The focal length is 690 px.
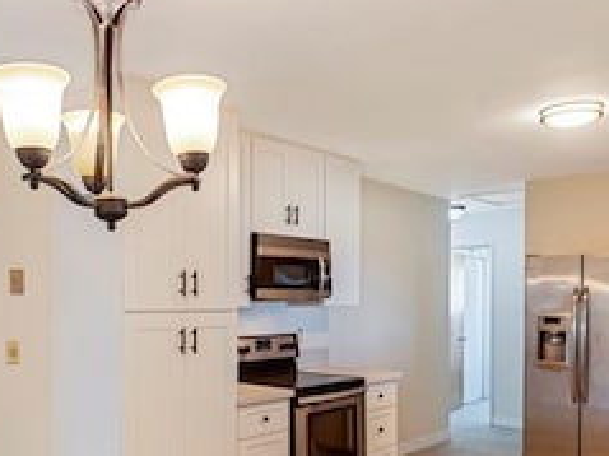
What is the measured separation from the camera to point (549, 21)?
9.53 feet

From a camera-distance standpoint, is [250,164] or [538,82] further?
[250,164]

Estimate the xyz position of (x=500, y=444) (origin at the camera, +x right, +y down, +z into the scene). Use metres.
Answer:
(1.86, 2.14, 6.82)

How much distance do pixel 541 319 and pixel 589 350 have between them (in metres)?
0.38

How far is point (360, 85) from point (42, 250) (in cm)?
177

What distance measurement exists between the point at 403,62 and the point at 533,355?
2.78 metres

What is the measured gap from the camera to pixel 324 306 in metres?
5.48

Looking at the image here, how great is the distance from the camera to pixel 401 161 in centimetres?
549

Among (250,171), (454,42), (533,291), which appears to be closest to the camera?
(454,42)

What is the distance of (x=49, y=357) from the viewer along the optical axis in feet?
11.0

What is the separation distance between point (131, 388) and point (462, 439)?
487 cm

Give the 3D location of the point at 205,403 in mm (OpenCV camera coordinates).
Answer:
(-512, 893, 3379)

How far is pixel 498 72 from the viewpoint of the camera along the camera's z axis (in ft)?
11.4

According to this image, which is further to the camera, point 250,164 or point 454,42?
point 250,164

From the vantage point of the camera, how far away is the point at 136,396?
120 inches

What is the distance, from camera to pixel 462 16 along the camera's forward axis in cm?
282

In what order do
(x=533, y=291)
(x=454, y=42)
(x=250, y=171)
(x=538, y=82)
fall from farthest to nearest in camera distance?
(x=533, y=291) → (x=250, y=171) → (x=538, y=82) → (x=454, y=42)

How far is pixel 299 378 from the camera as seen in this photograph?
179 inches

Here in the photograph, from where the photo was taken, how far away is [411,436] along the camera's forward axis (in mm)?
6384

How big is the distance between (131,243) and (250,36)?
3.29 feet

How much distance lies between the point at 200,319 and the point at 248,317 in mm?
1321

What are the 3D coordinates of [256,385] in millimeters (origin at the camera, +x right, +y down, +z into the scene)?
(-301, 941, 4002)

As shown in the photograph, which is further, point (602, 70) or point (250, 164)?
point (250, 164)
